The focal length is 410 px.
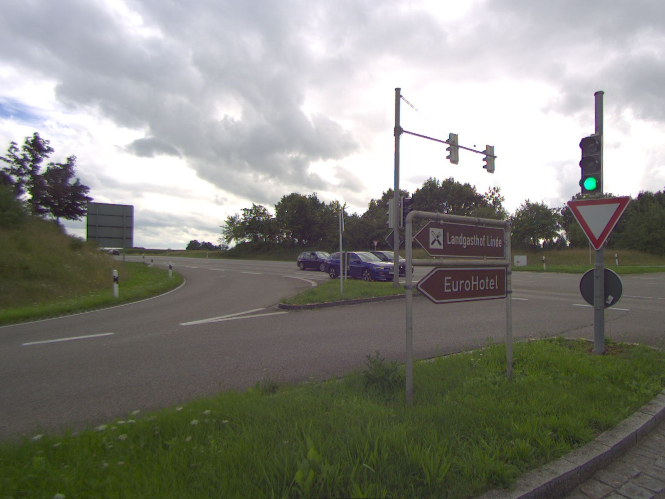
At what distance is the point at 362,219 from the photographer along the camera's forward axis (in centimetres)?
6218

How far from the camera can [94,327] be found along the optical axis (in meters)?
8.79

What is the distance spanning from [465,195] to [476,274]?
222ft

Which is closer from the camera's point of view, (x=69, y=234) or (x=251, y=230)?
(x=69, y=234)

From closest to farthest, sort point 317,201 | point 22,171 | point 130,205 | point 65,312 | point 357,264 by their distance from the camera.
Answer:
point 65,312 → point 357,264 → point 22,171 → point 130,205 → point 317,201

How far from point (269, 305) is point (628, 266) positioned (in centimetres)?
848

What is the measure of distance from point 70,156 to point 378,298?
28.3 metres

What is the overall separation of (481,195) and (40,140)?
197ft

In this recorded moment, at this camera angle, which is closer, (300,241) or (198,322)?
(198,322)

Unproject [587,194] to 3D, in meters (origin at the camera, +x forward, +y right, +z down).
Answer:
(5.97, 3.88, -0.80)

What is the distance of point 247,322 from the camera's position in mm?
9045

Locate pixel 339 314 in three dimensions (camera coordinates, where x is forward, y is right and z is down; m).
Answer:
(9.94, 0.19, 1.51)

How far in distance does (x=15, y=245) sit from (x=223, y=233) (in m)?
62.3

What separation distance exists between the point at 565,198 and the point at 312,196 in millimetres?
70358

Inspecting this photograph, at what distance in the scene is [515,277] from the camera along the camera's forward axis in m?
19.9

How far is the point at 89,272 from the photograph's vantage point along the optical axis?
22009mm

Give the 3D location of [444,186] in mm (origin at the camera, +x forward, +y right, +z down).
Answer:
(68427, 19163, -10319)

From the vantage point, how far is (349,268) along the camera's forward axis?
21617mm

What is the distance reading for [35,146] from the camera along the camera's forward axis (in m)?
29.1

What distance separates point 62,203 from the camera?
1890 inches

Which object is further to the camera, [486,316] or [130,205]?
[130,205]

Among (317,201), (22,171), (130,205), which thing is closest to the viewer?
(22,171)

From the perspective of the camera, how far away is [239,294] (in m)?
14.8
